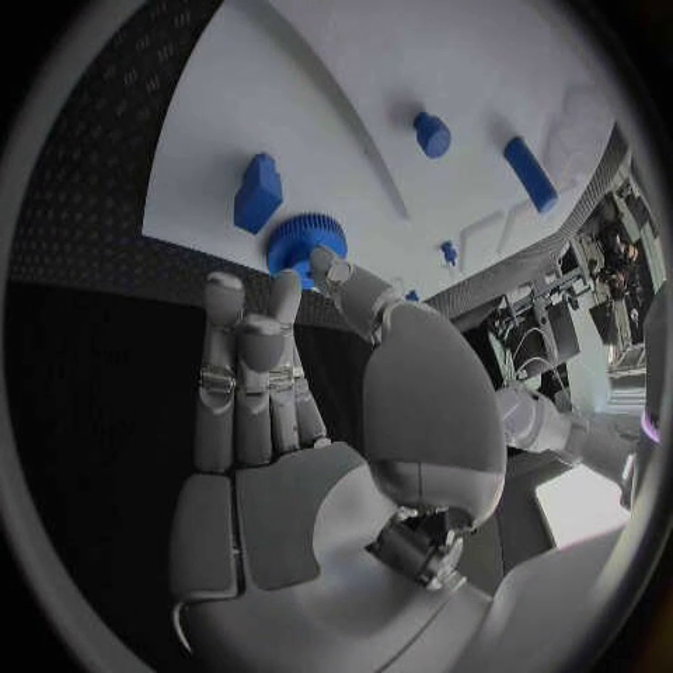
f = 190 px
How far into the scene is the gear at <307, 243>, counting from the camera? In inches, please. roughly 4.5 inches
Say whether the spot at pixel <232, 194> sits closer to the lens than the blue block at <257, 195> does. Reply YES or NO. NO
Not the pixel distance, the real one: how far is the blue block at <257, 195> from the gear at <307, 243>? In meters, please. roughly 0.055 meters
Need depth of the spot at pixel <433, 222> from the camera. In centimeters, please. roughly 14.0 centimeters
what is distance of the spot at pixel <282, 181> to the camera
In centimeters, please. roughly 8.6 centimeters
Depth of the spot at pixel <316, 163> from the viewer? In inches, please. roughly 3.2 inches
